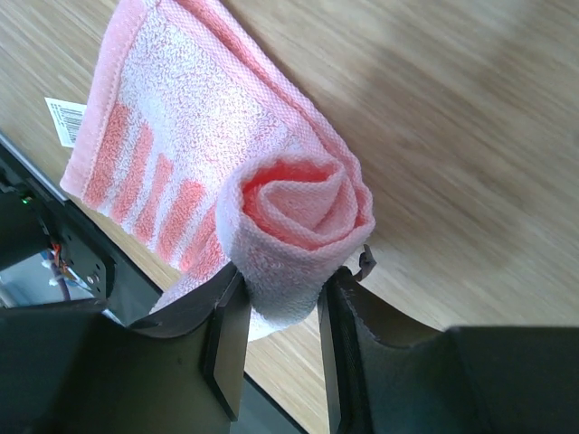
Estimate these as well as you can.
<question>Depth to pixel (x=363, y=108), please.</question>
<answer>12.2 cm</answer>
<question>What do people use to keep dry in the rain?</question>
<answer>An umbrella</answer>
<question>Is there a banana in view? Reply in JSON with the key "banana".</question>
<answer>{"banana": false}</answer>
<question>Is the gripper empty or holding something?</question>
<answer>Holding something</answer>
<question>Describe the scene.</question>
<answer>A black gripper is pinching a pink and white striped cloth, bunching it up in the middle. The cloth lies over a light wood-grain surface, and a dark frame with some wires is visible at the left edge.</answer>
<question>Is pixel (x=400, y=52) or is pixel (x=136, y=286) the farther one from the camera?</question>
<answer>Pixel (x=136, y=286)</answer>
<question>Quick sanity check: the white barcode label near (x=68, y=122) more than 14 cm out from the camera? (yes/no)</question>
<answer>Yes</answer>
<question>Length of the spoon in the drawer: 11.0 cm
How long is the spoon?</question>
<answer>11.0 cm</answer>
